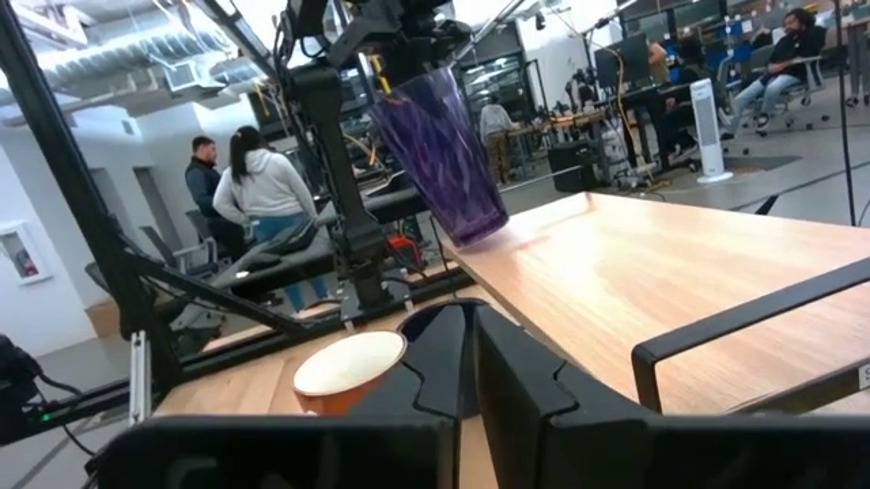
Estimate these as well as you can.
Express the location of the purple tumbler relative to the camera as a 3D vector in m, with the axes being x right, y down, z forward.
-0.001, -0.108, 0.432
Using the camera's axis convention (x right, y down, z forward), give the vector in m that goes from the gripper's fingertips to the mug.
-0.078, 0.078, 0.229
